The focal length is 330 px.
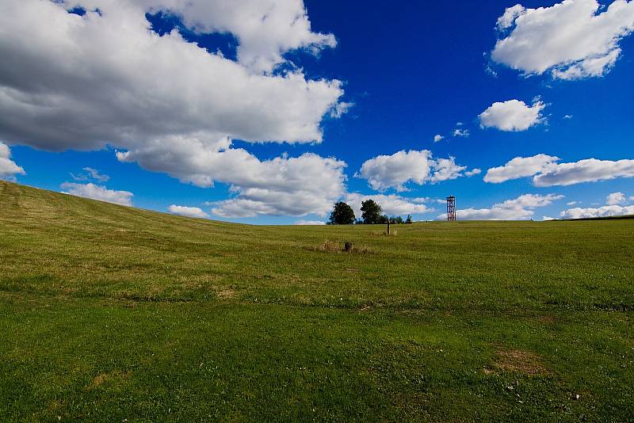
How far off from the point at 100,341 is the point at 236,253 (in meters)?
22.7

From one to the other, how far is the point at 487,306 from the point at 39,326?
22210mm

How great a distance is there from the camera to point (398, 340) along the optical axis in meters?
13.9

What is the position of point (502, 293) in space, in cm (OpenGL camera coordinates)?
(1176, -519, -2084)

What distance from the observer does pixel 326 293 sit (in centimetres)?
2125

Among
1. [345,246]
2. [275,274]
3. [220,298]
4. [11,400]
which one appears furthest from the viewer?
[345,246]

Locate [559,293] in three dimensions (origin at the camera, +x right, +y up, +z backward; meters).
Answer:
(15.17, -5.12, -20.58)

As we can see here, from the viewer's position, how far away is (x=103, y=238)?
37.8 meters

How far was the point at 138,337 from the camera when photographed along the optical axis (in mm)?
13688

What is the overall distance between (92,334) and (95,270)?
515 inches

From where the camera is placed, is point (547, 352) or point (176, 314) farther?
point (176, 314)

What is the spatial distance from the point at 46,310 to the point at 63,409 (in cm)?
1021

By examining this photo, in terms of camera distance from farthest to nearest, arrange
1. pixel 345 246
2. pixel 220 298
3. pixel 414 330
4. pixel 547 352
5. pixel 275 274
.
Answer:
pixel 345 246 → pixel 275 274 → pixel 220 298 → pixel 414 330 → pixel 547 352

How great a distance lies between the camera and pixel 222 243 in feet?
139

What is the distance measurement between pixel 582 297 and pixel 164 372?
22852 millimetres

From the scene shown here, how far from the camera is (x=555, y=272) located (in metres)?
26.2

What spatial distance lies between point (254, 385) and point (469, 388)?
268 inches

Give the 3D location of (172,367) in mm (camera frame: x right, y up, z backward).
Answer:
(-5017, -5402, -11430)

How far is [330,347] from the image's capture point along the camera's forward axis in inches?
519

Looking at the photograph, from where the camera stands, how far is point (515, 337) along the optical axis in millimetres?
14320

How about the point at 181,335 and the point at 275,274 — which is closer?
the point at 181,335

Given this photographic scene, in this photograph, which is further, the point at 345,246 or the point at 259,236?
the point at 259,236

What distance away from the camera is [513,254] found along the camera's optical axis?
36250 millimetres
